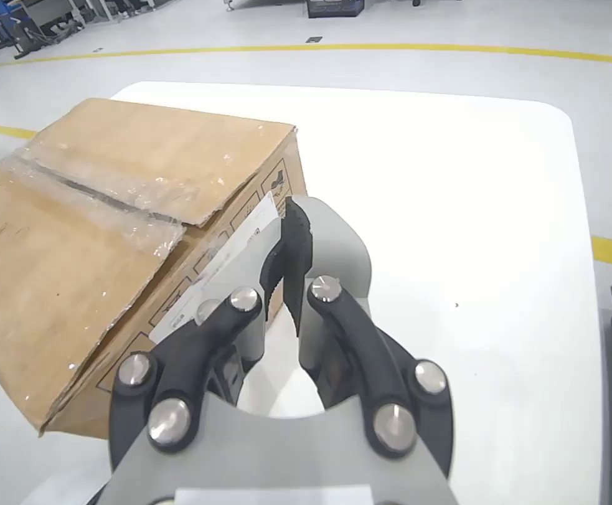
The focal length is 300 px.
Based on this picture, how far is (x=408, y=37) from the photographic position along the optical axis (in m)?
2.04

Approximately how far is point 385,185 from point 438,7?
2959 mm

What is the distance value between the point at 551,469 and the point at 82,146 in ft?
1.56

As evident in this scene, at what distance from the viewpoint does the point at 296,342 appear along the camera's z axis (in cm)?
30.5

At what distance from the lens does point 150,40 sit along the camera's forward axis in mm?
2878

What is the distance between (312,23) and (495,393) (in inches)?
121.15

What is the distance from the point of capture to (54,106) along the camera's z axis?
7.365 ft

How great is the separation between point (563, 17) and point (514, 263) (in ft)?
9.77

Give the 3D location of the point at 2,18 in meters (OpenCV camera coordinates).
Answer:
(-4.513, -3.425, 3.458)

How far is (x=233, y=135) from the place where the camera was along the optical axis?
0.23 m

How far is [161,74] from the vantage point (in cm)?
227.8

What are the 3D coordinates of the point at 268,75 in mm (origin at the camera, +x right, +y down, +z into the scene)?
(-277, -1250, 1964)

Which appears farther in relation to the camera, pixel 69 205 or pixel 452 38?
pixel 452 38

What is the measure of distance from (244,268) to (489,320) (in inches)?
10.81

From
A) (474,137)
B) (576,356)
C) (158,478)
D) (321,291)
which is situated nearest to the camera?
(158,478)

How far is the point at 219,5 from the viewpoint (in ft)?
10.64

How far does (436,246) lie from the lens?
341 millimetres

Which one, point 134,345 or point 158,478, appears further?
point 134,345

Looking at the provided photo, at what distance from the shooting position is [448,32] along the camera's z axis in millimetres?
2016

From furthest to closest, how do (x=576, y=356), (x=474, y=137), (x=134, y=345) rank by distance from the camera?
(x=474, y=137), (x=576, y=356), (x=134, y=345)

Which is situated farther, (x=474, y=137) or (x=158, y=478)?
(x=474, y=137)

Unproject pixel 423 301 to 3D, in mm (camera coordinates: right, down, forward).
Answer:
(114, 49, 308)

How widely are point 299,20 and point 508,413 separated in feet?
10.70
